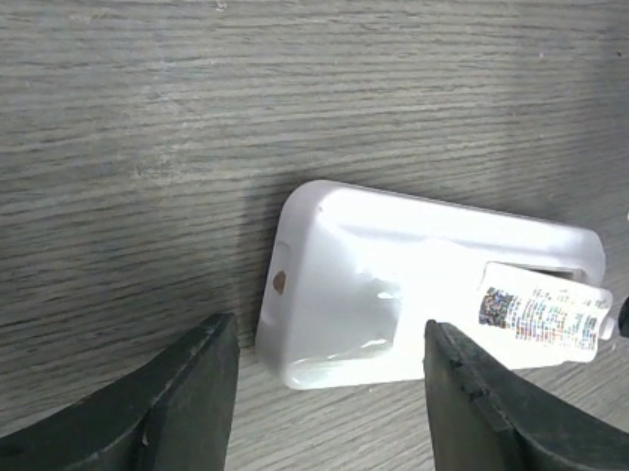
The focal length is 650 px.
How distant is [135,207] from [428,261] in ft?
0.231

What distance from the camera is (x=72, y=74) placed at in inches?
4.70

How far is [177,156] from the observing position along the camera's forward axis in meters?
0.135

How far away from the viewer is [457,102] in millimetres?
182

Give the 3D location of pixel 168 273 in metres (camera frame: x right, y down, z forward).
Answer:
(-0.031, 0.008, 0.140)

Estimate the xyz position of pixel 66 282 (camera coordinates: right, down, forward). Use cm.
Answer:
(-4.8, 0.9, 12.7)

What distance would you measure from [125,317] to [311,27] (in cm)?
7.6

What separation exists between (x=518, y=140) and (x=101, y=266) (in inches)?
5.30

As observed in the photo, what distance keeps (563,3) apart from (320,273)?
12.6cm

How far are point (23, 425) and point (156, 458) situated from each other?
59 mm

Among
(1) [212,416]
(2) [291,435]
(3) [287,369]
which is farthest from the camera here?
(2) [291,435]

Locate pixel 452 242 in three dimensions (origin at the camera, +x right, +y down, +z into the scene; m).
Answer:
(0.035, 0.002, 0.164)

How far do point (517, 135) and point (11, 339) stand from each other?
0.503 ft

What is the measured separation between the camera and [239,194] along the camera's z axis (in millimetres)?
146

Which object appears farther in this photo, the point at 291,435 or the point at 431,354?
the point at 291,435

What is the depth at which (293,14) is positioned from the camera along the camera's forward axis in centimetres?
14.4

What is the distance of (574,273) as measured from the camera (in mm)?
200

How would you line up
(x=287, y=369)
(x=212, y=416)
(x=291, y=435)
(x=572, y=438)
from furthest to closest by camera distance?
(x=291, y=435)
(x=287, y=369)
(x=212, y=416)
(x=572, y=438)

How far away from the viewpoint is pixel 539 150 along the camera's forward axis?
21.2cm

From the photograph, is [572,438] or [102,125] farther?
[102,125]

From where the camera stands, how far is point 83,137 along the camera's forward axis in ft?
0.404

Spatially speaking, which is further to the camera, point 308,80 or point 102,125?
point 308,80

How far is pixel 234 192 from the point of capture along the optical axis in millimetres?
146
